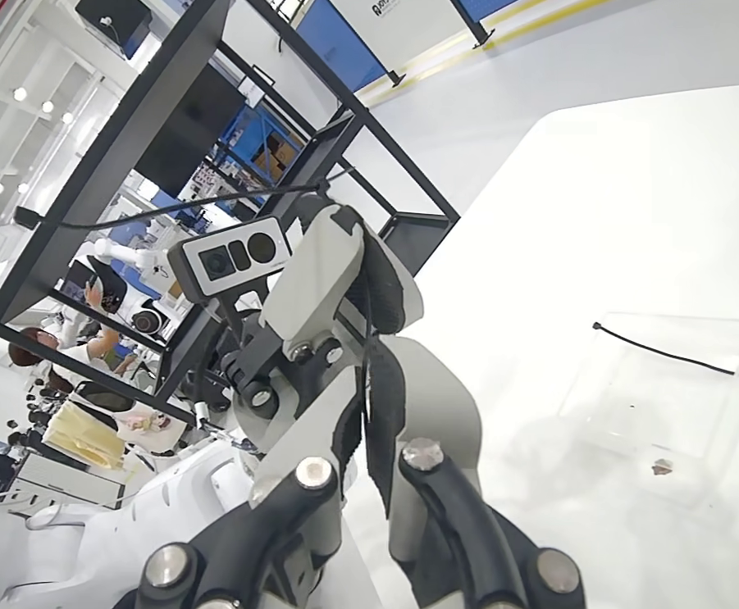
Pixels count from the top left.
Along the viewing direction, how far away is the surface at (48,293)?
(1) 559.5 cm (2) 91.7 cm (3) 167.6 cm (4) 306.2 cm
(2)

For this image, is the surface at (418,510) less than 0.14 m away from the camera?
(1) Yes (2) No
(1)

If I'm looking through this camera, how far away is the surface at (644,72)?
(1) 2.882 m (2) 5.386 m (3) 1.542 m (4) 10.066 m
(3)

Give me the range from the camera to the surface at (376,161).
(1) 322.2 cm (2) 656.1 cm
(1)

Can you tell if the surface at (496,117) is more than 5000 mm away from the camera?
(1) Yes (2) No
(2)

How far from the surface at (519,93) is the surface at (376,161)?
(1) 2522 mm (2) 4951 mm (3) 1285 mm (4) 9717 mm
(3)

